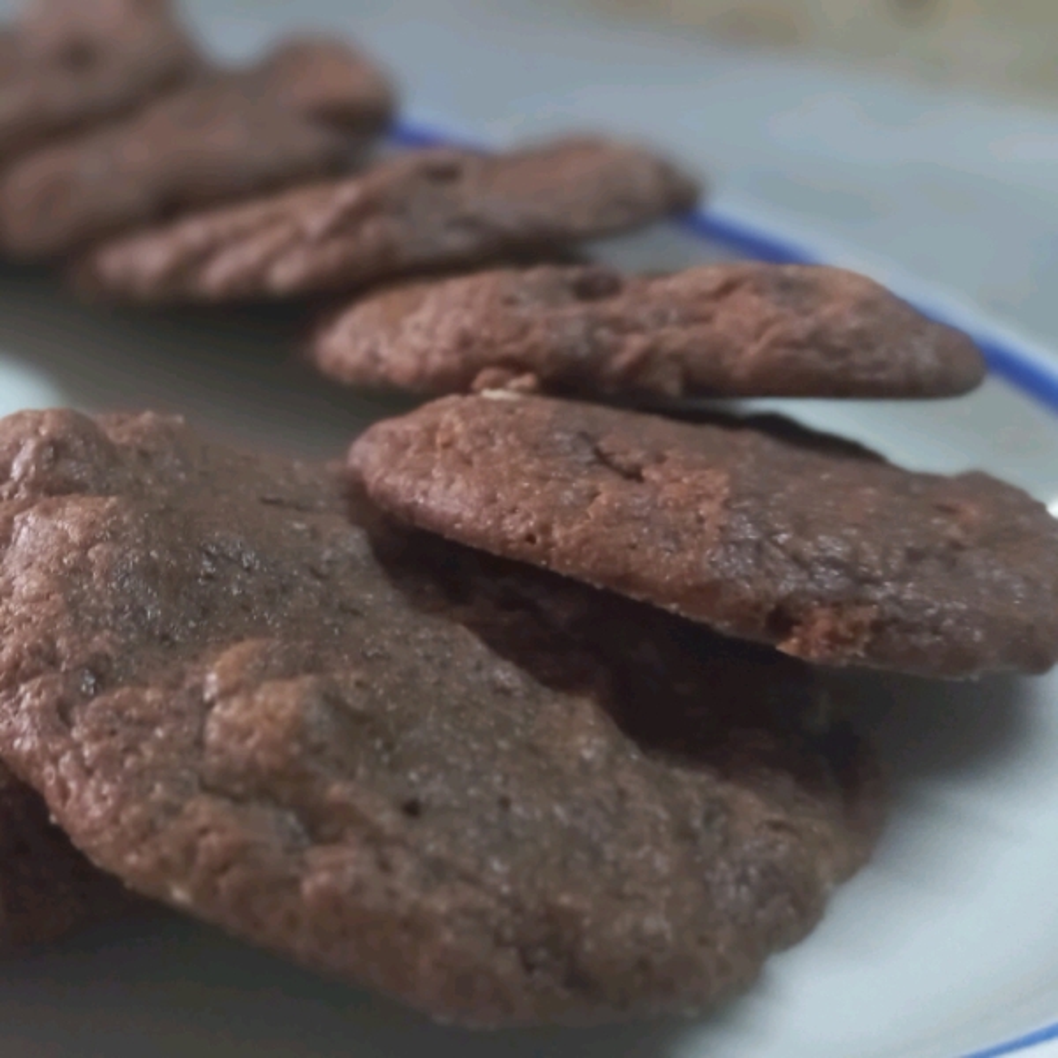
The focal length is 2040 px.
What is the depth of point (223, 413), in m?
0.255
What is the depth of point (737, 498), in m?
0.183
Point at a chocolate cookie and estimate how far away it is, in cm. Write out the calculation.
Position in the image: (649, 334)
Edge pixels: (321, 334), (972, 344)
Size in the image = sqrt((972 - 321)^2 + (344 - 334)^2) = 651 px
Physical size: about 6.5 cm
Depth = focal length * physical size / size in the image = 2040 * 6.5 / 651 = 20.4 cm
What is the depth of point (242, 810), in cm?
16.1
